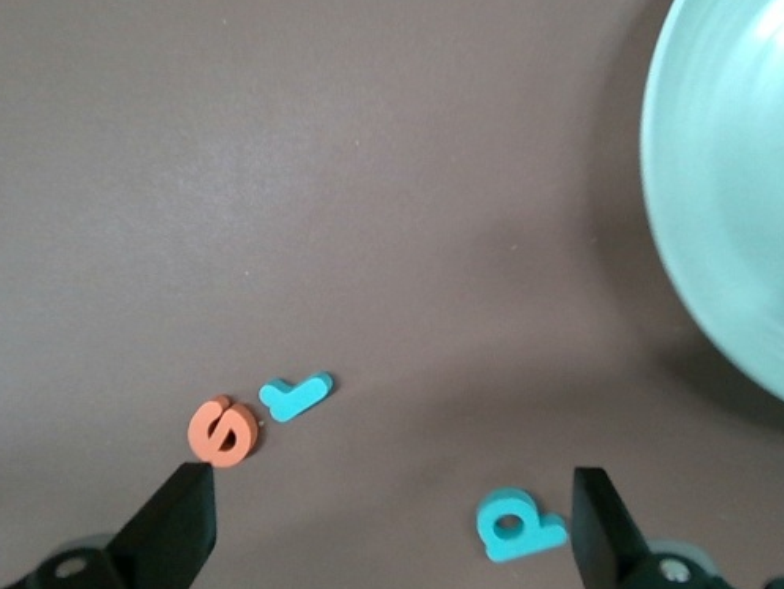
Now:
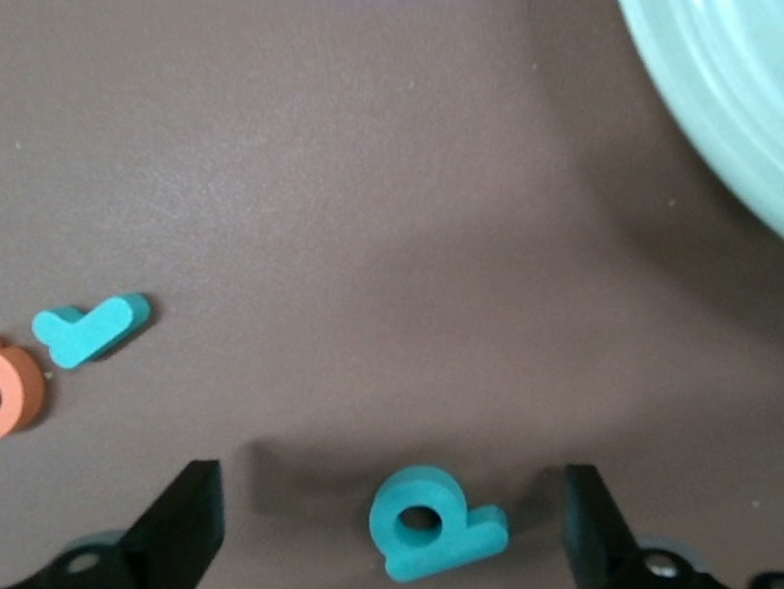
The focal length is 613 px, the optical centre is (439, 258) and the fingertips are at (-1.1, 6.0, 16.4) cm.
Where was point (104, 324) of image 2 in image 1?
[308, 394]
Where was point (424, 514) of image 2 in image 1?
[512, 519]
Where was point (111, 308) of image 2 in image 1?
[313, 385]
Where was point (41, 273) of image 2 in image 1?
[260, 357]
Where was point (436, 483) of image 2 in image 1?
[519, 500]
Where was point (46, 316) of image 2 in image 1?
[268, 388]
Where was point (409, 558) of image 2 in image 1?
[502, 546]
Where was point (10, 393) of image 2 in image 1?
[242, 436]
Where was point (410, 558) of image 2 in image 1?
[503, 546]
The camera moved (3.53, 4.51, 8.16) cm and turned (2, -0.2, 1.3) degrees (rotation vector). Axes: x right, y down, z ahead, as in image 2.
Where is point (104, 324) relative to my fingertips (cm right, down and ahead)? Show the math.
Same point in image 1: (308, 394)
Lens distortion: small
Corrected for the turn = (308, 394) rotated by (-2, 0.2, -1.3) degrees = (313, 419)
Parallax in x = 313 - 104 = 209 px
Pixels from centre = 313 - 439 = -126 px
Depth = (focal length * move right - pixels from centre * move ahead) / parallax = (613 * 3.53 - (-126) * 8.16) / 209 = (2163.89 - (-1028.16)) / 209 = 3192.05 / 209 = 15.3 cm
Right of the camera = (x - centre x) * depth / focal length = (104 - 439) * 15.3 / 613 = -8.4 cm
Down from the camera = (y - centre y) * depth / focal length = (324 - 258) * 15.3 / 613 = 1.6 cm
From the fingertips = (right, down, depth) - fingertips = (-8.4, 1.6, 15.3) - (-1.1, 6.0, 16.4) = (-7.3, -4.4, -1.1) cm
If I closed now, would that point be between the fingertips? no
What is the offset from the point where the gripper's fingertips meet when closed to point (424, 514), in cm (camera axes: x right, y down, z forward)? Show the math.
Same point in image 1: (512, 519)
Lens distortion: small
Corrected for the turn = (512, 519) rotated by (-2, 0.2, -1.3) degrees = (522, 543)
Parallax in x = 522 - 424 = 98 px
Pixels from centre = 522 - 439 = 83 px
Depth = (focal length * move right - pixels from centre * move ahead) / parallax = (613 * 3.53 - 83 * 8.16) / 98 = (2163.89 - 677.28) / 98 = 1486.61 / 98 = 15.2 cm
Right of the camera = (x - centre x) * depth / focal length = (424 - 439) * 15.2 / 613 = -0.4 cm
Down from the camera = (y - centre y) * depth / focal length = (514 - 258) * 15.2 / 613 = 6.3 cm
From the fingertips = (right, down, depth) - fingertips = (-0.4, 6.3, 15.2) - (-1.1, 6.0, 16.4) = (0.7, 0.3, -1.2) cm
If I closed now, would that point be between the fingertips? yes
